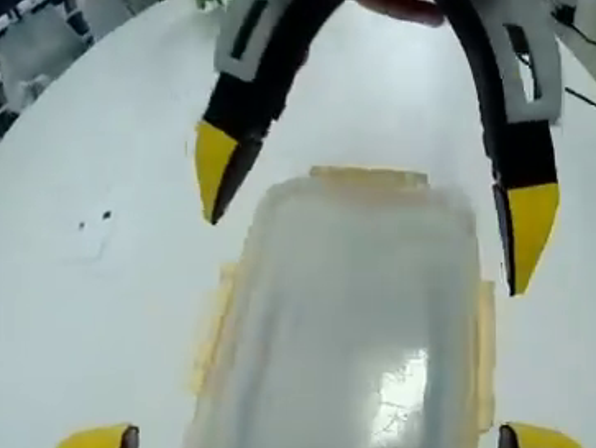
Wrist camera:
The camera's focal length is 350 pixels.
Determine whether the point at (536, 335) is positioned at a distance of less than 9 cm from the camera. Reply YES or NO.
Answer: NO
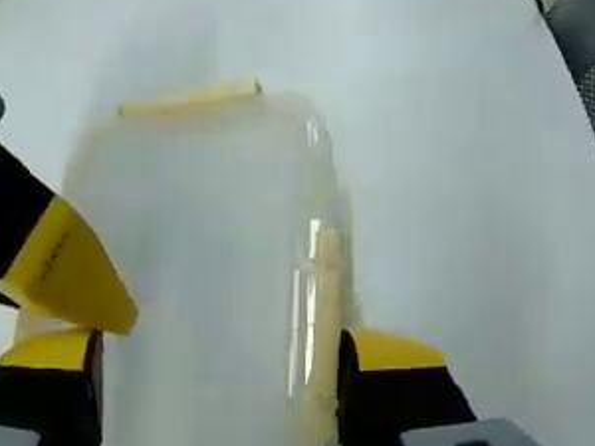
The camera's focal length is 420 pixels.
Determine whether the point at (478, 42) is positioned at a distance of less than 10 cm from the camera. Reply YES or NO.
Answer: NO
